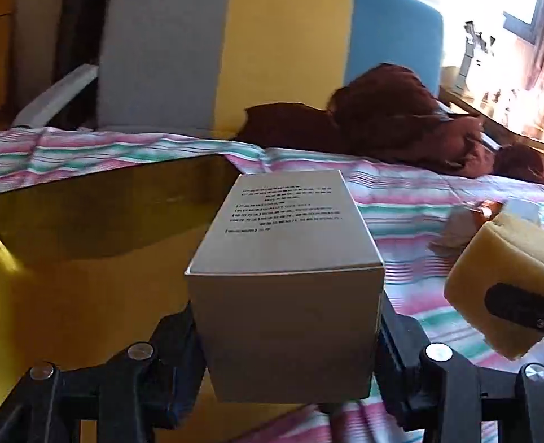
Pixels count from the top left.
[request] Who is nearer to the camera, the shiny gold tray at pixel (70, 283) or the sponge at pixel (510, 277)?
[reply] the sponge
[request] Estimate the distance between the camera and the small white printed box at pixel (290, 277).
[reply] 8.6 cm
[request] What distance is the point at (76, 159) from the camera at?
[reply] 41.6 cm
[request] Where along the depth axis is the point at (163, 128), counting from the camera?
[reply] 98.6 cm
[request] How far is the point at (140, 102) from where the picture was taken?
[reply] 94.0 cm
[request] Who's closer to the camera, the point at (525, 426) or the point at (420, 54)?
[reply] the point at (525, 426)
